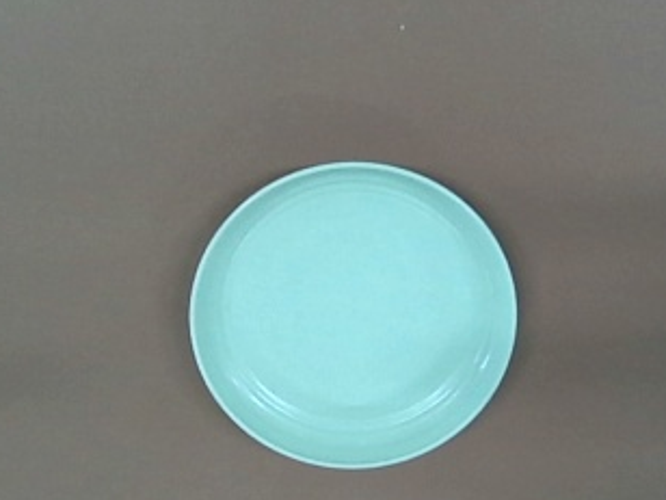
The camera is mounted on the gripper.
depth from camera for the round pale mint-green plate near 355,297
roughly 20.7 inches
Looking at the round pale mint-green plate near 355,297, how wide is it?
roughly 7.8 inches
